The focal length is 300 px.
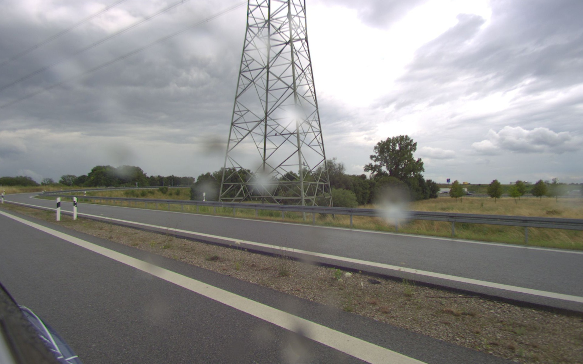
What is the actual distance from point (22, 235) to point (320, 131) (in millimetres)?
31365

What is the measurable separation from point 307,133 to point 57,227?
24.3 metres

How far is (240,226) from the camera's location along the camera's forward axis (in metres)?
12.6

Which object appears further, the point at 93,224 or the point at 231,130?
the point at 231,130

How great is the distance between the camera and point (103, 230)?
11.0 m

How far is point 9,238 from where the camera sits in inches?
353

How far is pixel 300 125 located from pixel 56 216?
2128cm

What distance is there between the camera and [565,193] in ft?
232

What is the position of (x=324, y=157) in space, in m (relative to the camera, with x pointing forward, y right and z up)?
(37.50, 4.62, 2.79)

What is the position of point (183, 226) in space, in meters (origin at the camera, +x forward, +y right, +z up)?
(11.81, -4.03, -1.74)

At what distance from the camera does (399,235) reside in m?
10.4

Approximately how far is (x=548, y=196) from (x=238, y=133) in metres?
80.3

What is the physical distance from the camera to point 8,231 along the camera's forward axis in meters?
10.7

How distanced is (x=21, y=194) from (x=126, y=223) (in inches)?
3598

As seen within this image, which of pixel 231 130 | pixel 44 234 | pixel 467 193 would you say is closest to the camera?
pixel 44 234

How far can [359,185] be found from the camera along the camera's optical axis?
79167mm

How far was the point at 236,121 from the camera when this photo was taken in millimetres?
33217

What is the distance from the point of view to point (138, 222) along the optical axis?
44.6ft

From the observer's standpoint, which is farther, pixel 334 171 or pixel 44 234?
pixel 334 171

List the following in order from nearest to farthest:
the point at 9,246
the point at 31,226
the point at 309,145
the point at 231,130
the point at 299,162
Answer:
the point at 9,246
the point at 31,226
the point at 299,162
the point at 231,130
the point at 309,145

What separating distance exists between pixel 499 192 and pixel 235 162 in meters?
69.9

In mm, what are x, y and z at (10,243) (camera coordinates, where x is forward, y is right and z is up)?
(8122, -7406, -1638)

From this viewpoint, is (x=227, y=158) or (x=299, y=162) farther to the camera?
(x=227, y=158)
